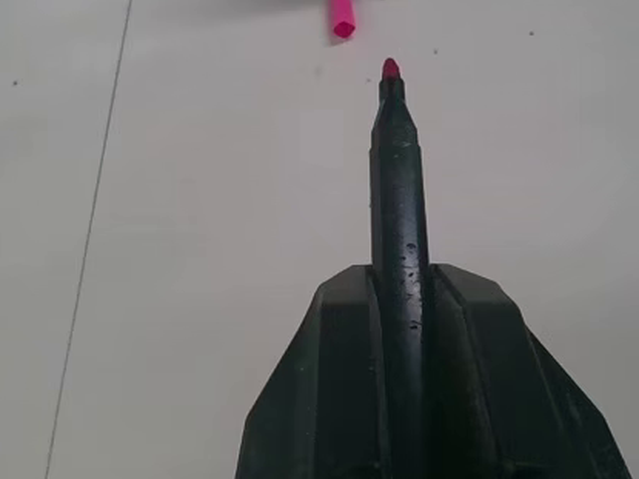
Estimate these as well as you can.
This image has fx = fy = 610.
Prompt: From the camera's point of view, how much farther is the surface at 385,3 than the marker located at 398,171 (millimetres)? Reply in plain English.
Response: Depth difference is 199 mm.

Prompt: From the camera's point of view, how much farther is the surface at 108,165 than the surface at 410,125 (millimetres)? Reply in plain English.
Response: Depth difference is 209 mm.

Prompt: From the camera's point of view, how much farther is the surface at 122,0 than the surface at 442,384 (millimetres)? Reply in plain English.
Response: Depth difference is 286 mm.

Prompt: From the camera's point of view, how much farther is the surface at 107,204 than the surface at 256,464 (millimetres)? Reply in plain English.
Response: Depth difference is 242 mm.

